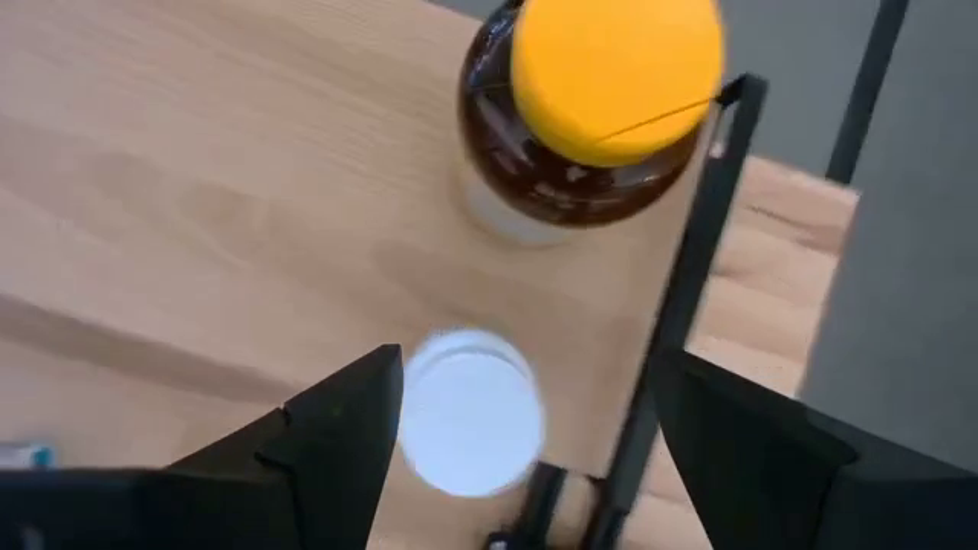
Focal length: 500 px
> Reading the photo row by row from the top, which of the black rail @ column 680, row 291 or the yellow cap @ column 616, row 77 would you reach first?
the yellow cap
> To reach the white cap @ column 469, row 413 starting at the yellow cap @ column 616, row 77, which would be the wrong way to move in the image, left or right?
right
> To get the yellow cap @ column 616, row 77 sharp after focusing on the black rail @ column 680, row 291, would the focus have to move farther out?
no
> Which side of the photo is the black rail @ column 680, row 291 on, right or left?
right
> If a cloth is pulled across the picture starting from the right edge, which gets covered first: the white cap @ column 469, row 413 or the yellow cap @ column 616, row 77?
the yellow cap
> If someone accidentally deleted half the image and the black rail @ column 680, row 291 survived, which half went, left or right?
left
